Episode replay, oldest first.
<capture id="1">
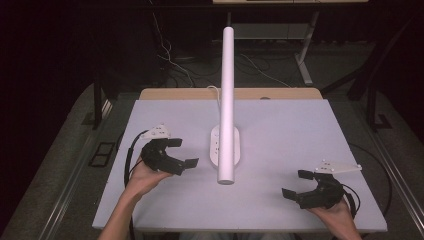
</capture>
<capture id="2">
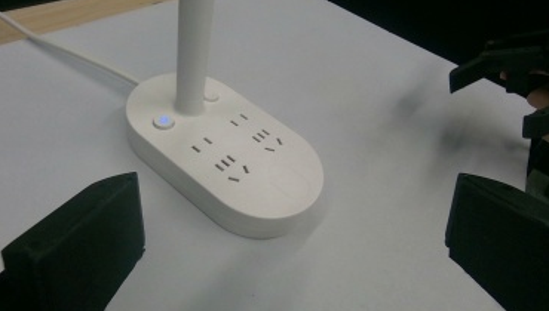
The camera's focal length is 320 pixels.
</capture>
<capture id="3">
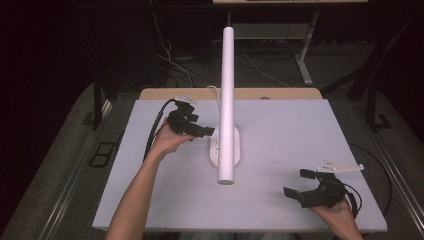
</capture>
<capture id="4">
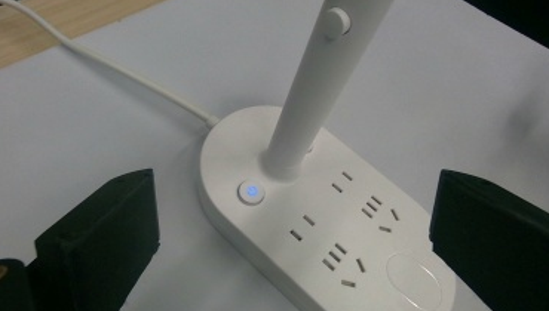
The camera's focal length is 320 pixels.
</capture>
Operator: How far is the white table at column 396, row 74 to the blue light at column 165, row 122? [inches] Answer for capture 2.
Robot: 13.6 inches
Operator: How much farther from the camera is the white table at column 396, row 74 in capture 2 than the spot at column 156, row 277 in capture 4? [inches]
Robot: 11.0 inches
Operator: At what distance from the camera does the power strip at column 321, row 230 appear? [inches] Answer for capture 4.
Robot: 7.4 inches
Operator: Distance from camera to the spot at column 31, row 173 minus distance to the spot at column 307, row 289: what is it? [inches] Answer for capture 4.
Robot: 1.1 inches
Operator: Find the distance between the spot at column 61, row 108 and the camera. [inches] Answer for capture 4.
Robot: 8.9 inches
